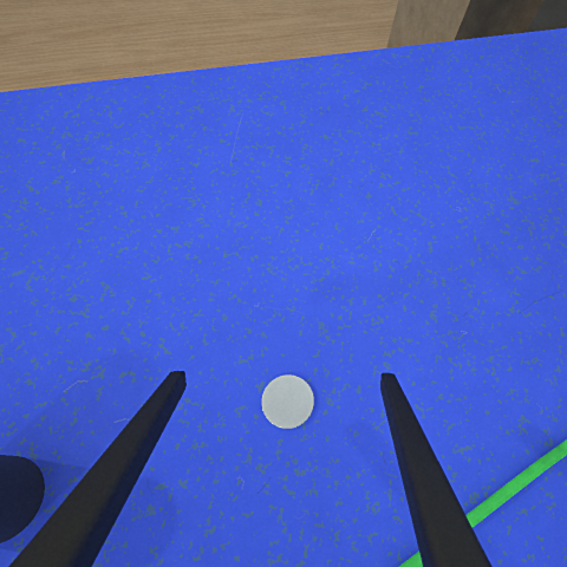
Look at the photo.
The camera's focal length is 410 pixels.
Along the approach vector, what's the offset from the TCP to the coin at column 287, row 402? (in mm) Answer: 34 mm
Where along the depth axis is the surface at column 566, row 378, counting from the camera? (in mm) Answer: 192 mm
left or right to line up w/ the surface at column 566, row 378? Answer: right
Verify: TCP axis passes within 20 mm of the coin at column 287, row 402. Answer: no
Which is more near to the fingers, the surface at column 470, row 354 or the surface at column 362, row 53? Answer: the surface at column 470, row 354
